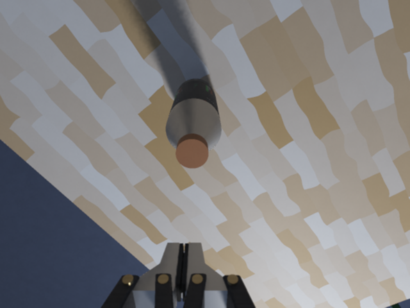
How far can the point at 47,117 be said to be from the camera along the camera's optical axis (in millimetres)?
420

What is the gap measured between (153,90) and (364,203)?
0.441 metres

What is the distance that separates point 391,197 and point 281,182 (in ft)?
0.716

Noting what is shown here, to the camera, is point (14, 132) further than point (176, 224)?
No

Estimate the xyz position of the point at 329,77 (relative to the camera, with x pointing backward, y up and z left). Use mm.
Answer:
(-397, 115, -188)

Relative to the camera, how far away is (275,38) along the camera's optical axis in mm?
371

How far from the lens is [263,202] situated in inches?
19.71

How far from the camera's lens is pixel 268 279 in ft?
1.965

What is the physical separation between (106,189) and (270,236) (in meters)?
0.338

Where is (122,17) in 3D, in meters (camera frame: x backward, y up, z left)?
(-0.357, 0.185, 0.112)

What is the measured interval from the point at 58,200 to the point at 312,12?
143.6 centimetres

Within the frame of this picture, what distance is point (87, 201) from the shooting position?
49.5cm

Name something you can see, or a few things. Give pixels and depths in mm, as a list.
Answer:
- bottle [193, 123]: 259 mm

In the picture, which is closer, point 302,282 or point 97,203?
point 97,203

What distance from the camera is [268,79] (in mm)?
397

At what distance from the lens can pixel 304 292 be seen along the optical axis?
0.621 meters

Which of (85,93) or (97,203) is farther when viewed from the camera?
(97,203)

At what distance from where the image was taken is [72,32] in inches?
14.36
